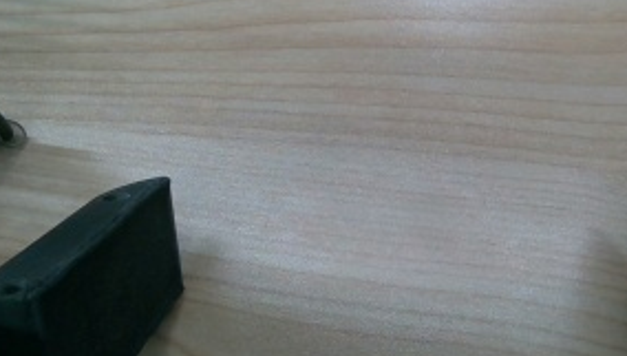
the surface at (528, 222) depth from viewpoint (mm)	95
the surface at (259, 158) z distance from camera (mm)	108
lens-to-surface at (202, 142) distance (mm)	112
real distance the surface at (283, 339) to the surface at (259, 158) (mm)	39
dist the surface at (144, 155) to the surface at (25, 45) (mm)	49
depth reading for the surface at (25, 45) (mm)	130
